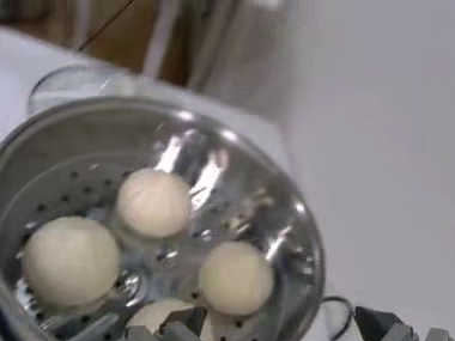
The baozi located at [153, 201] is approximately 73 mm in width.
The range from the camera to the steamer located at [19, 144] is 316 mm.
